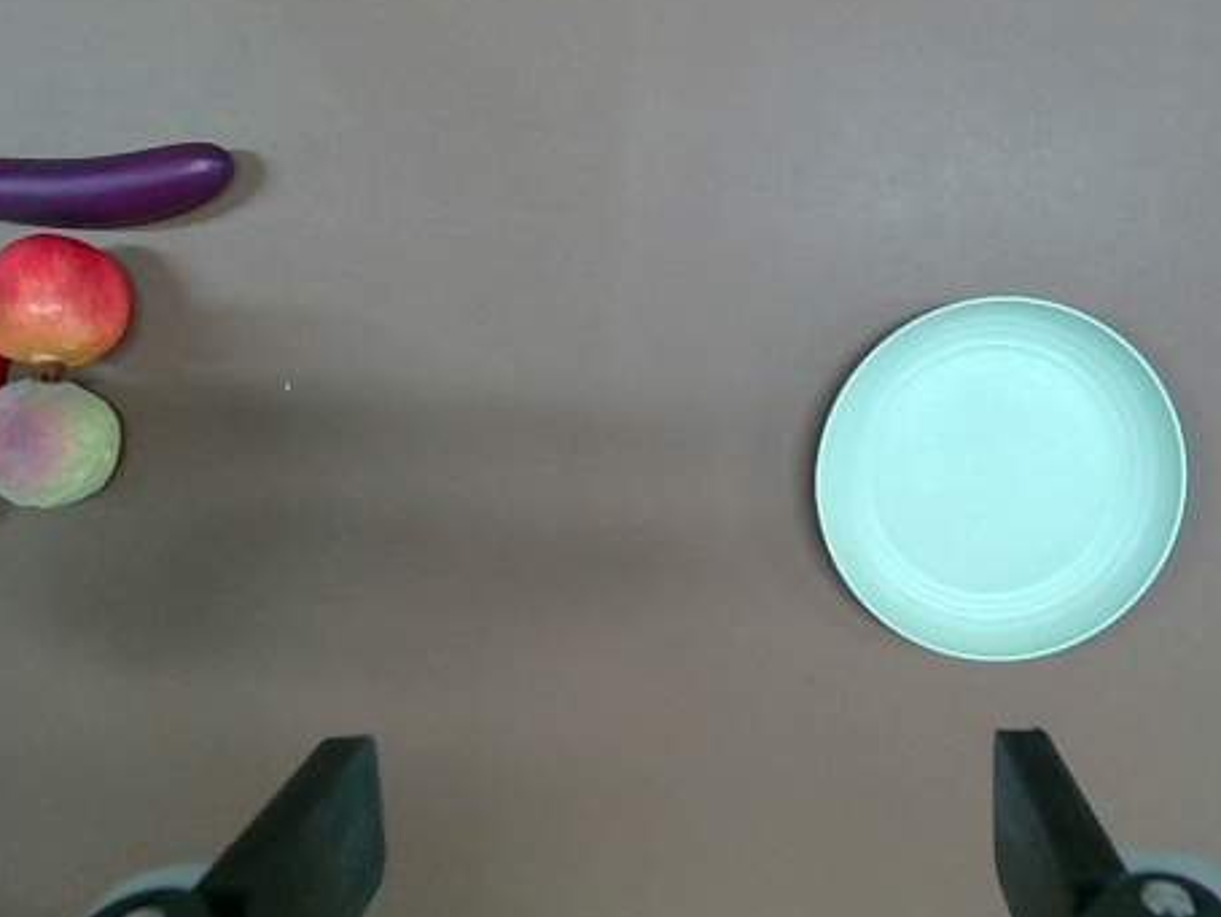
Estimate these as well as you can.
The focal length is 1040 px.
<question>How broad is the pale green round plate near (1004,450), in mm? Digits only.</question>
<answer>225</answer>
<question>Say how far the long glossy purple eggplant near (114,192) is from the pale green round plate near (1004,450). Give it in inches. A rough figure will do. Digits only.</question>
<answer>22</answer>
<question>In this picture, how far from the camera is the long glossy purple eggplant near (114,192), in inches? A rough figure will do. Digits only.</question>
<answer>24</answer>
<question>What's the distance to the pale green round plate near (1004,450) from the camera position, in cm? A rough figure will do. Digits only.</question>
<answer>64</answer>
